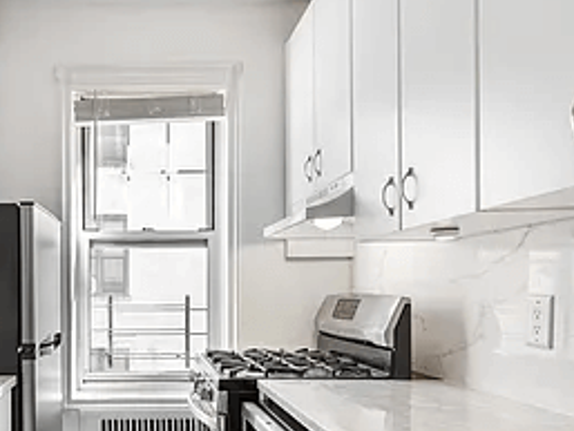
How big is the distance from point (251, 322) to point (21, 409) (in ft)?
4.43

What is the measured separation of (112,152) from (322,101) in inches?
49.1

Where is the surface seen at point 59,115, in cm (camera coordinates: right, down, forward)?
(-105, -47, 350)

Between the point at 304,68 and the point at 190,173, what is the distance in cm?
88

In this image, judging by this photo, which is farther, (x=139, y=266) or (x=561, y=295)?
(x=139, y=266)

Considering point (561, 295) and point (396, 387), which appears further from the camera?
point (396, 387)

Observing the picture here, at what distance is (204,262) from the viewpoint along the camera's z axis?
12.4 feet

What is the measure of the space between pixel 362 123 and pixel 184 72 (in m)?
1.45

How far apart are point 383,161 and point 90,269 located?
189cm

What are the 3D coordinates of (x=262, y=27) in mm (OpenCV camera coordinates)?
(-133, -859, 3725)

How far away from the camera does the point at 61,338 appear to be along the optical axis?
10.5 ft

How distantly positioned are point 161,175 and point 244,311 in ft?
2.65

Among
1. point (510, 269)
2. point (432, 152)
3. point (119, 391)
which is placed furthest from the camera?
point (119, 391)

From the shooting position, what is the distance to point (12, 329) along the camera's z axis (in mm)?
2442

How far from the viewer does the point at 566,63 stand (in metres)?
1.34

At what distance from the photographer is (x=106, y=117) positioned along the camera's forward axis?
3.63 meters

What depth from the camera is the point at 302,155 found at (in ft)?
10.7

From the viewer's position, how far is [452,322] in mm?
2560

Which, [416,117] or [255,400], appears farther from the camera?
[255,400]

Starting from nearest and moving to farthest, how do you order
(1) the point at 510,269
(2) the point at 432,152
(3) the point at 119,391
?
(2) the point at 432,152 → (1) the point at 510,269 → (3) the point at 119,391

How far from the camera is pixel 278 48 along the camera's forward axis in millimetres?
3728

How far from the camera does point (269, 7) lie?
3737 millimetres

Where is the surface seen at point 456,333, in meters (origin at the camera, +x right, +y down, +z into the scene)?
(0.52, 0.38, 2.53)
